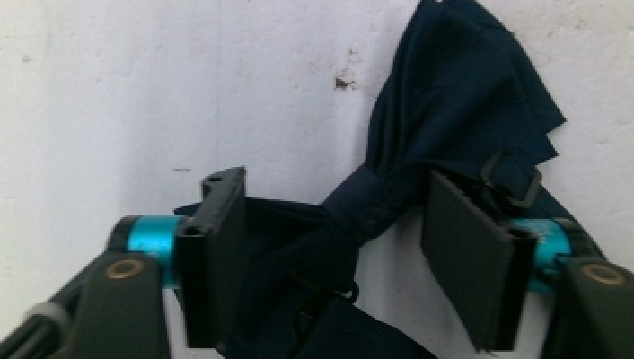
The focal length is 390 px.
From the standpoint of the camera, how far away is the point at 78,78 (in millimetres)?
126

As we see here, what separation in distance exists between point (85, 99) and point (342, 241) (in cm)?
10.1

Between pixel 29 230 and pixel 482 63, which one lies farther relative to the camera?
pixel 29 230

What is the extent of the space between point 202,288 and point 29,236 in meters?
0.098

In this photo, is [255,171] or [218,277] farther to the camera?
[255,171]

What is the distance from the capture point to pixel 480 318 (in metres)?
0.073

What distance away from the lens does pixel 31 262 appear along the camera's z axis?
12.7 cm

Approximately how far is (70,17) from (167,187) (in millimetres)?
68

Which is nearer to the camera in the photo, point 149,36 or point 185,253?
point 185,253

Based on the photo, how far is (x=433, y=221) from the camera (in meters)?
0.089

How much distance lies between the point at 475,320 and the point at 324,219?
0.035 meters

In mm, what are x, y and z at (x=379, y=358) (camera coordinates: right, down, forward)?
(13, 37, 81)

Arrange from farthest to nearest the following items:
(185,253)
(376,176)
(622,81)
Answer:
(622,81)
(376,176)
(185,253)

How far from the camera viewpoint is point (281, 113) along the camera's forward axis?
0.119 metres

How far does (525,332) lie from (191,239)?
0.087 metres

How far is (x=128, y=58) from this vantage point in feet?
0.409

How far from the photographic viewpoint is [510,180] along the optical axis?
0.084 metres

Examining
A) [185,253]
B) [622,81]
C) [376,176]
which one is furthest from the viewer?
[622,81]

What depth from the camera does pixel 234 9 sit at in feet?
0.398

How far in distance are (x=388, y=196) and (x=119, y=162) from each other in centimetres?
9.0

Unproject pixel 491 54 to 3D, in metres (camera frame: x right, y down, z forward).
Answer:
(0.037, -0.027, 0.085)

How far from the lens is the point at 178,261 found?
6.7 cm

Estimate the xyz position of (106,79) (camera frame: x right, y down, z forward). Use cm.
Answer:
(-7.0, -3.3, 12.5)
